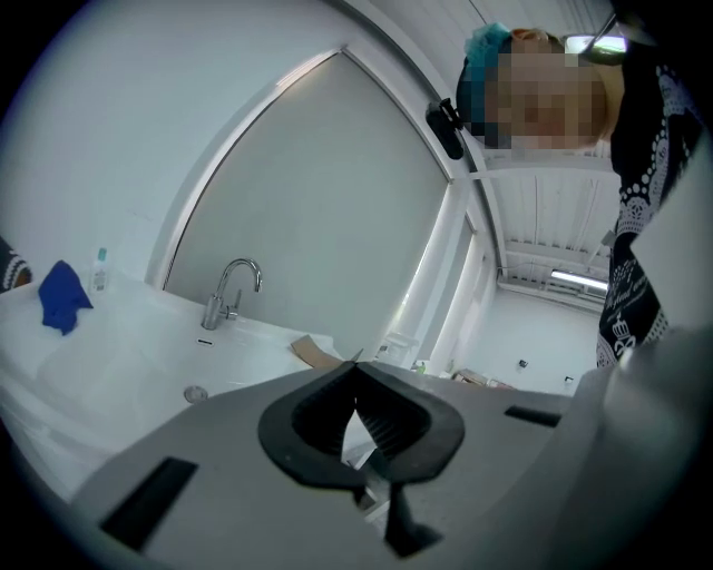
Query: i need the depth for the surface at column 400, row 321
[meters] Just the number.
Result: 1.452
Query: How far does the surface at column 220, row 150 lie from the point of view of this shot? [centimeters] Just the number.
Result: 46.7
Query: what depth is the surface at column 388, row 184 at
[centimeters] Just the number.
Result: 107.1
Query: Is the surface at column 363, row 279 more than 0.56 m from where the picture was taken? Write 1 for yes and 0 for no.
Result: 1
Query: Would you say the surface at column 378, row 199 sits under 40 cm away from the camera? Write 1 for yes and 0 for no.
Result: 0
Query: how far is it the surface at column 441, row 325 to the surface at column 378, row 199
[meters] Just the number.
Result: 1.812
